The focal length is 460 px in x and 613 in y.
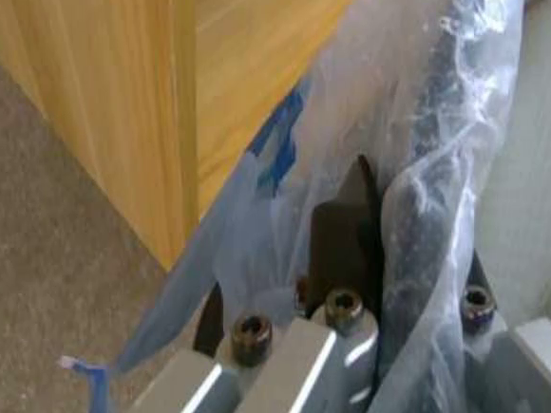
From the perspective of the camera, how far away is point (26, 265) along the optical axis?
0.431 metres

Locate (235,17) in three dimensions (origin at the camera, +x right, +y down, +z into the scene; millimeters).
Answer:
(-38, -140, 464)

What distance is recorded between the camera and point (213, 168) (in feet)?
1.270

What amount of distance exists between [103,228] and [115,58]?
19.0 cm

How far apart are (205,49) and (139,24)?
0.645ft

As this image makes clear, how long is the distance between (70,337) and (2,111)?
0.199 meters

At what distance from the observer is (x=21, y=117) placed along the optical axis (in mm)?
491

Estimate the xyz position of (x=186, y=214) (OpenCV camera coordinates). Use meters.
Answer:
(-0.063, 0.004, 0.346)

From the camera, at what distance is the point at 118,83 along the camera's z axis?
308mm

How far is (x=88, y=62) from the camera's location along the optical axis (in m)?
0.329

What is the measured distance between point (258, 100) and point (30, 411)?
0.262m

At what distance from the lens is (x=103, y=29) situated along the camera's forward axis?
286 mm

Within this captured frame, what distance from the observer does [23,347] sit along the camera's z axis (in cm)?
40.3

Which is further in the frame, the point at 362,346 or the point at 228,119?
the point at 228,119

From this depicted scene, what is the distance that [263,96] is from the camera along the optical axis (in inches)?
16.75

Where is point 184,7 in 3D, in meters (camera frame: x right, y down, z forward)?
(-0.043, -0.072, 0.229)

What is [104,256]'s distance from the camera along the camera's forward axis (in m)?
0.442

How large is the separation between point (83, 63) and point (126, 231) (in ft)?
0.488
